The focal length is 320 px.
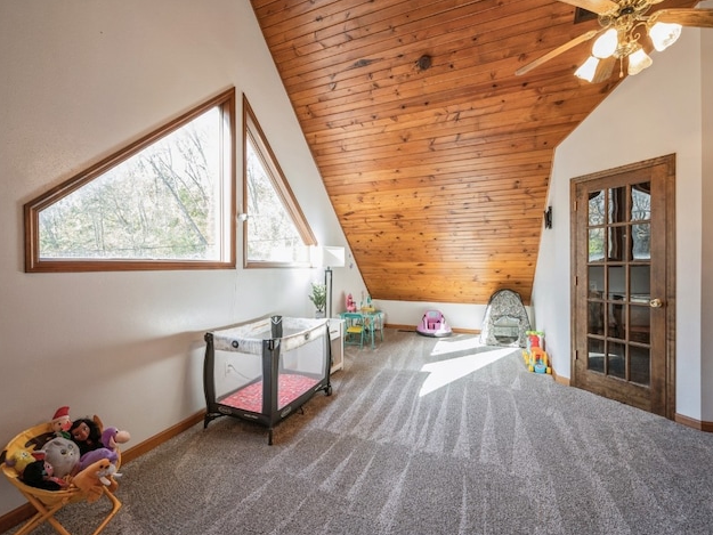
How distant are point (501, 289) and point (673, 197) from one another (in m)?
2.65

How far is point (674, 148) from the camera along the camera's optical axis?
244 cm

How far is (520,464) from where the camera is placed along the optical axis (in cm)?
198

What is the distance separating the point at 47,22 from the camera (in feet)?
5.38

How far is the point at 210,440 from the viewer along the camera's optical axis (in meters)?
2.25

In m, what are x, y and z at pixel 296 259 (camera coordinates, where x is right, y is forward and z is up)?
(-0.74, 3.92, 0.10)

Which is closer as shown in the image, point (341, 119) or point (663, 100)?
point (663, 100)

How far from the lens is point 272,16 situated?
2963 millimetres

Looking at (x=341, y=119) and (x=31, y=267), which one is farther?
(x=341, y=119)

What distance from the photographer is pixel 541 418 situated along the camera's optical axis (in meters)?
2.58

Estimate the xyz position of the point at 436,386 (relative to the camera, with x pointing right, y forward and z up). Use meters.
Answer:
(0.80, 3.24, -1.19)

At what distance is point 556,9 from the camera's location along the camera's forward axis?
7.84 ft

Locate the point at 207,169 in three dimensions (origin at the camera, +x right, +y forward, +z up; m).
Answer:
(-1.26, 2.72, 0.83)

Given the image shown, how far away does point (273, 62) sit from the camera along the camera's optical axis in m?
3.29

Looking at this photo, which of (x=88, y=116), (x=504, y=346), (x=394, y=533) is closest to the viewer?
(x=394, y=533)

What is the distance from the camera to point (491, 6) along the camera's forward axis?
8.10 feet

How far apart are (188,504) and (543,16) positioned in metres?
3.92

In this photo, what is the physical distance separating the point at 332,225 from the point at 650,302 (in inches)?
136

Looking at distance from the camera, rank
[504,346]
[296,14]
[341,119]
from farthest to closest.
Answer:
[504,346] → [341,119] → [296,14]

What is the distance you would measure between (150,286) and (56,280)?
1.65 feet

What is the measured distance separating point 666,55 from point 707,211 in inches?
47.9

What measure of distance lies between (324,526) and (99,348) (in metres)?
1.57

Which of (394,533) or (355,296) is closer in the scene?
(394,533)
